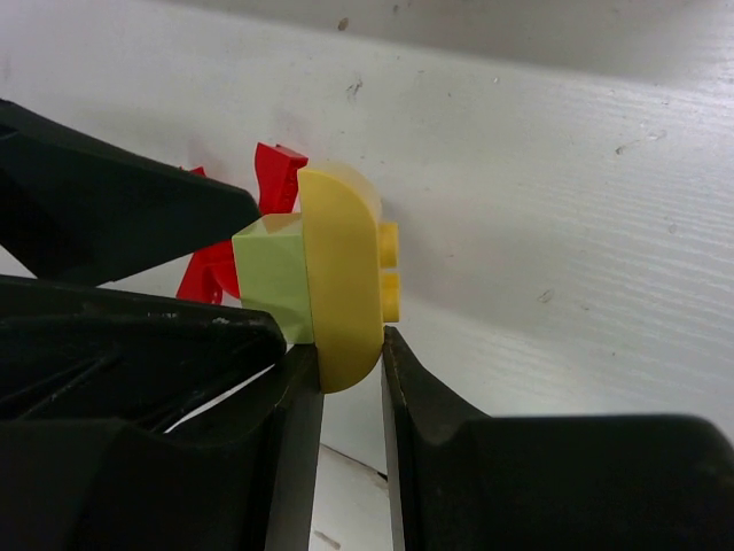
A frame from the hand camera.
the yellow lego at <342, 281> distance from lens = 11.8 cm
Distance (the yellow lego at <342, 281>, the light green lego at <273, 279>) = 1.8 cm
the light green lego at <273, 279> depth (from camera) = 11.9 cm
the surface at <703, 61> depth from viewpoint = 14.6 cm
